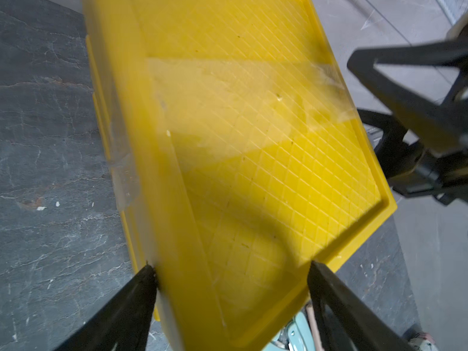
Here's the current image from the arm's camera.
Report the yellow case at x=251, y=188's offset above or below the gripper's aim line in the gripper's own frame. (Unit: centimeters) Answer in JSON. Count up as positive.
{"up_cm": 3.3}
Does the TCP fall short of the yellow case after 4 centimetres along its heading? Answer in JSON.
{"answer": false}
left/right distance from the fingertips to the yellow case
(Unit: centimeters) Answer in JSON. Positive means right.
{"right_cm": 0.9}
